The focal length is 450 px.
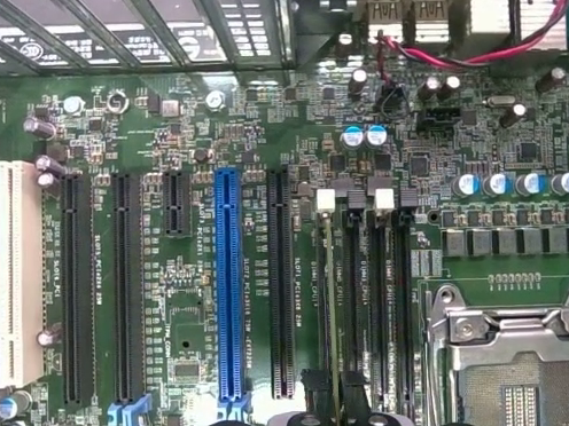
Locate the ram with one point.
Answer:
(330, 306)

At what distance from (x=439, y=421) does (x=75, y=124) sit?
0.19 m

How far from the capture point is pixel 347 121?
0.607 ft

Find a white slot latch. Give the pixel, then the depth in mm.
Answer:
(326, 199), 166 mm

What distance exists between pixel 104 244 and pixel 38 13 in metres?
0.09

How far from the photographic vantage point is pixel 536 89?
0.596 ft

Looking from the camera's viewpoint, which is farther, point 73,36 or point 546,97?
point 546,97

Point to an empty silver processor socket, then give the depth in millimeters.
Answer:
(521,385), 174 millimeters

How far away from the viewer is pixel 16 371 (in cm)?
17.3

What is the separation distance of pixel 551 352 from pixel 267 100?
5.99 inches

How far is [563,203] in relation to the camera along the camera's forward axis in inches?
7.03

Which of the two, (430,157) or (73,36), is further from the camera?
(430,157)

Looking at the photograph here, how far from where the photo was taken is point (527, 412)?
6.81 inches

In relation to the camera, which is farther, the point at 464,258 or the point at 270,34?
the point at 464,258

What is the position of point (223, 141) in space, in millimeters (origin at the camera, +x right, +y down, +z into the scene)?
(-25, -29, 187)

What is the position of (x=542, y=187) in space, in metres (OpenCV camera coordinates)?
(0.103, -0.010, 0.174)

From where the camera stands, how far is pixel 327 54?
0.19 m

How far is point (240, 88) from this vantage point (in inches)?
7.41

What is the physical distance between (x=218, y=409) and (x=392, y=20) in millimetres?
163

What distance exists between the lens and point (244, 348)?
182mm
